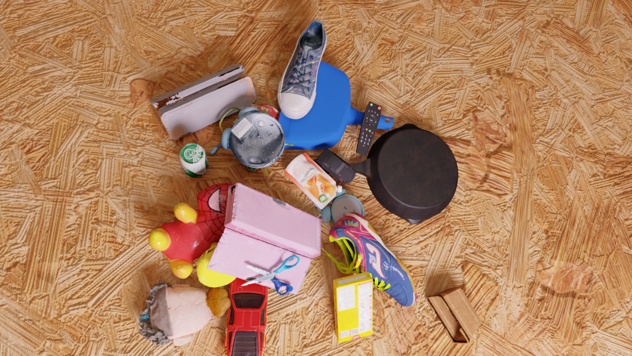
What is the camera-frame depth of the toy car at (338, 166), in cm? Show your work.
Edge pixels: (320, 154), (352, 179)
Actual size across the view ≈ 9.0 cm
Apparent size = sqrt((352 - 320)^2 + (179 - 154)^2) = 41 px
Focal length ≈ 450 px
Distance = focal length * actual size / apparent size = 450 * 9.0 / 41 = 98.8 cm
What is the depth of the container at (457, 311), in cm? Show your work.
Edge pixels: (442, 291), (472, 340)
Actual size across the view ≈ 12.3 cm
Apparent size = sqrt((472 - 442)^2 + (340 - 291)^2) = 57 px
Distance = focal length * actual size / apparent size = 450 * 12.3 / 57 = 97.1 cm
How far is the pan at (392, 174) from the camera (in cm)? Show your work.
Edge pixels: (326, 149), (436, 214)
Actual size across the view ≈ 29.4 cm
Apparent size = sqrt((436 - 326)^2 + (214 - 149)^2) = 128 px
Distance = focal length * actual size / apparent size = 450 * 29.4 / 128 = 103.4 cm
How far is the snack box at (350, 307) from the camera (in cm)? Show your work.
Edge pixels: (351, 275), (356, 338)
Actual size across the view ≈ 12.9 cm
Apparent size = sqrt((356 - 351)^2 + (338 - 275)^2) = 63 px
Distance = focal length * actual size / apparent size = 450 * 12.9 / 63 = 92.1 cm
